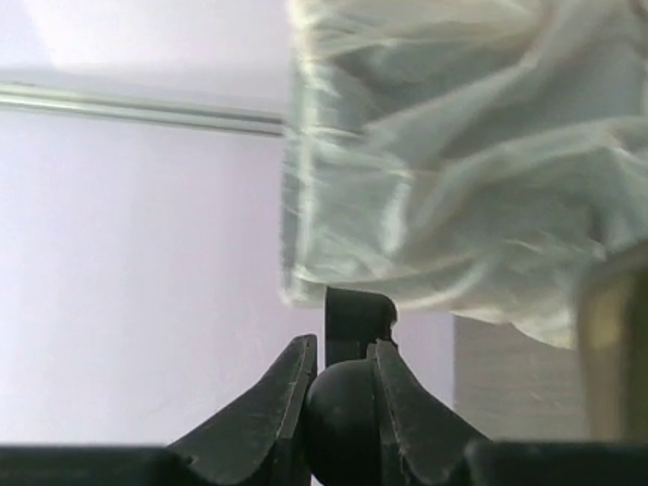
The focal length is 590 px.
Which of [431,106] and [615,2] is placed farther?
[615,2]

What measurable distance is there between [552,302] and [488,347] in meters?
0.270

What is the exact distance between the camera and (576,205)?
1.303 feet

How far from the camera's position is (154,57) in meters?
0.818

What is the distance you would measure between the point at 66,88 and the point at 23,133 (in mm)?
94

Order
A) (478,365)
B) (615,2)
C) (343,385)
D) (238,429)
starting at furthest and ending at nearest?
(478,365) → (615,2) → (343,385) → (238,429)

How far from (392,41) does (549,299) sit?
24.1 centimetres

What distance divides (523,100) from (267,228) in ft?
1.930

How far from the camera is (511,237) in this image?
1.299ft

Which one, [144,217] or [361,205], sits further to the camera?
[144,217]

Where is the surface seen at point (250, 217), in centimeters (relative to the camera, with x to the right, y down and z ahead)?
(-11.3, -3.8, 92.5)

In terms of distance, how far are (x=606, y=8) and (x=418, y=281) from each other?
0.229 m

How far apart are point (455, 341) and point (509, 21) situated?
1.798 ft

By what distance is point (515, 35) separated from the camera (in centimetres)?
38.8

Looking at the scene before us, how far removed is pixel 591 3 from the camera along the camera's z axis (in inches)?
15.60

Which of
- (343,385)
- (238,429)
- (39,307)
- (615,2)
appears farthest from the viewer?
(39,307)

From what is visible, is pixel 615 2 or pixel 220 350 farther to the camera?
pixel 220 350

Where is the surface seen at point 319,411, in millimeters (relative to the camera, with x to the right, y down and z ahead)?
(-1, 30, 104)

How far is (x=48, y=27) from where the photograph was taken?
0.770 metres

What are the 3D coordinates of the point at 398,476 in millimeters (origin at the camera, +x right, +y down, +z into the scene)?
(9, 27, 66)

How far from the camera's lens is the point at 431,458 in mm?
73

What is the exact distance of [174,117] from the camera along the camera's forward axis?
935 mm

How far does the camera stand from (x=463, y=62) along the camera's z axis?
38.4cm
